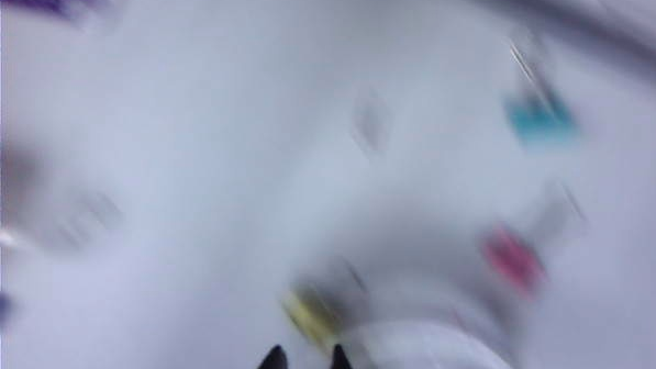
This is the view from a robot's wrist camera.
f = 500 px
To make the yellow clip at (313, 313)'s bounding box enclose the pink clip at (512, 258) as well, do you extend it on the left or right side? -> Right.
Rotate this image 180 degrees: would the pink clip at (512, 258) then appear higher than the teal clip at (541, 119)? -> Yes.
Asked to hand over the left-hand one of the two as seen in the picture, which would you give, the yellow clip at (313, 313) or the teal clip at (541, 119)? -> The yellow clip.
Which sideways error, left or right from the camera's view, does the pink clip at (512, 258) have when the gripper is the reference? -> Right.
